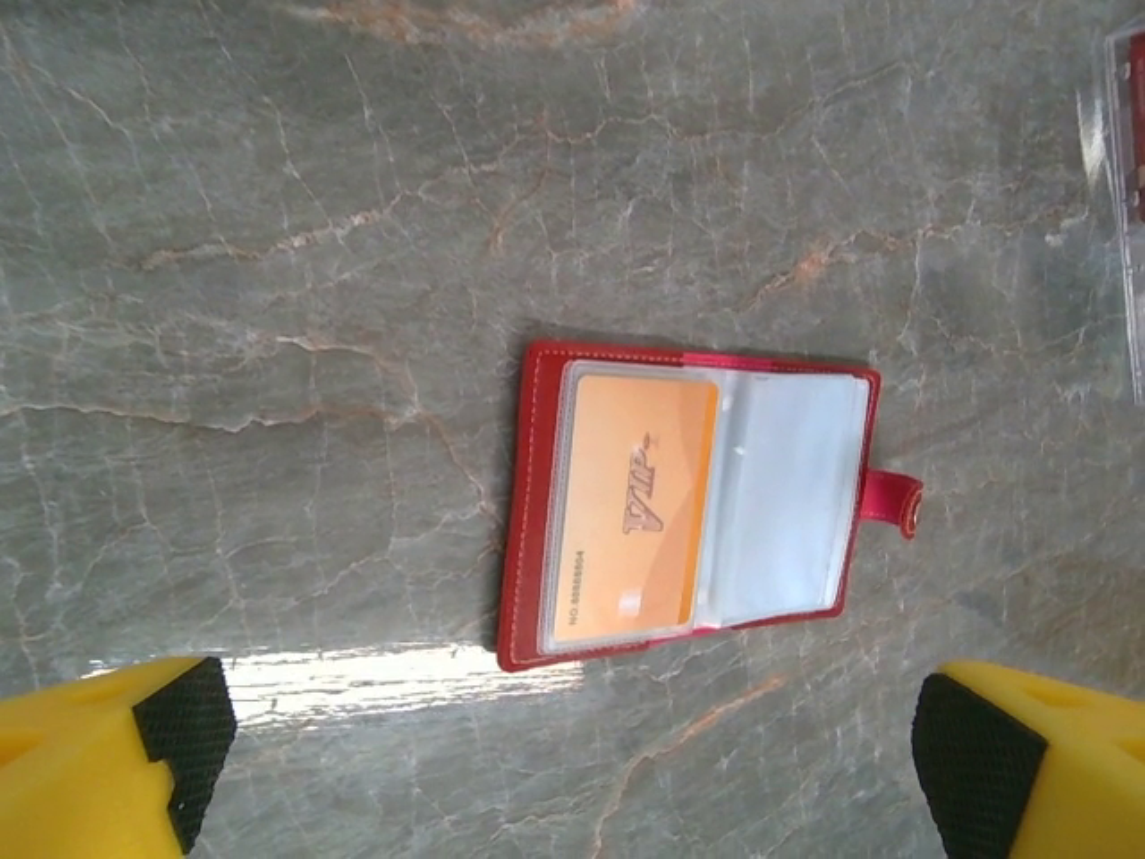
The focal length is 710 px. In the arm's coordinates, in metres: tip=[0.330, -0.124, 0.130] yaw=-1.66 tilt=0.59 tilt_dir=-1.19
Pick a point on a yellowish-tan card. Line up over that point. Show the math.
Yellowish-tan card: pixel (641, 433)
Spot straight below the gripper: (357, 487)
Offset right in the picture ≈ 0.089 m
Offset up in the picture ≈ 0.006 m
Picture right, in the arm's axes = (cos(yaw), sin(yaw)) = (cos(-1.66), sin(-1.66)) = (-0.089, -0.996)
Picture up, in the arm's axes = (-sin(yaw), cos(yaw)) = (0.996, -0.089)
Move = offset right × picture right + offset up × picture up = 0.089 × (-0.089, -0.996) + 0.006 × (0.996, -0.089) = (-0.002, -0.089) m
Target = tip + move = (0.330, -0.124) + (-0.002, -0.089) = (0.328, -0.213) m
Length of the move = √((-0.002)² + (-0.089)²) = 0.089 m
Lined up before moving (within 0.02 m)? 0.089 ≥ 0.02, so no
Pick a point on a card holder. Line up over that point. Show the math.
Card holder: pixel (689, 493)
Spot straight below the gripper: (357, 487)
Offset right in the picture ≈ 0.108 m
Offset up in the picture ≈ -0.016 m
Picture right, in the arm's axes = (cos(yaw), sin(yaw)) = (cos(-1.66), sin(-1.66)) = (-0.089, -0.996)
Picture up, in the arm's axes = (-sin(yaw), cos(yaw)) = (0.996, -0.089)
Move = offset right × picture right + offset up × picture up = 0.108 × (-0.089, -0.996) + (-0.016) × (0.996, -0.089) = (-0.026, -0.106) m
Target = tip + move = (0.330, -0.124) + (-0.026, -0.106) = (0.304, -0.230) m
Length of the move = √((-0.026)² + (-0.106)²) = 0.109 m
Lined up before moving (within 0.02 m)? 0.109 ≥ 0.02, so no
